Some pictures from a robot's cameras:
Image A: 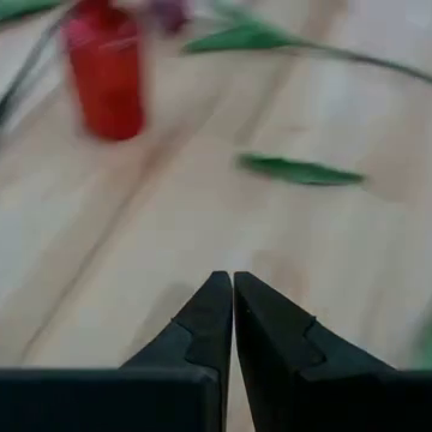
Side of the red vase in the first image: left.
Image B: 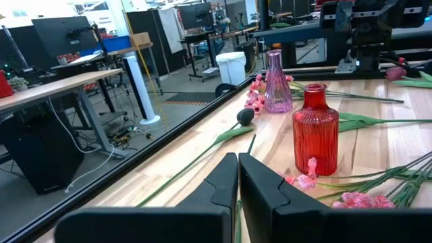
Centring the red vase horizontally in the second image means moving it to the left.
